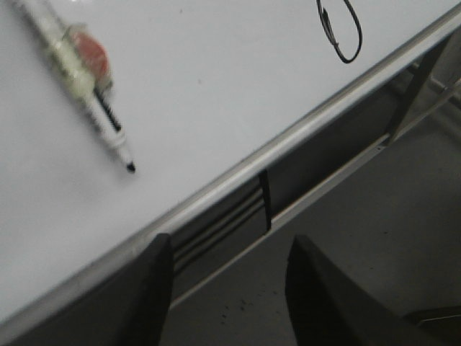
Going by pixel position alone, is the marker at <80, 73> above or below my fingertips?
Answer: above
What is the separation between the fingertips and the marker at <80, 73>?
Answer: ~5.4 inches
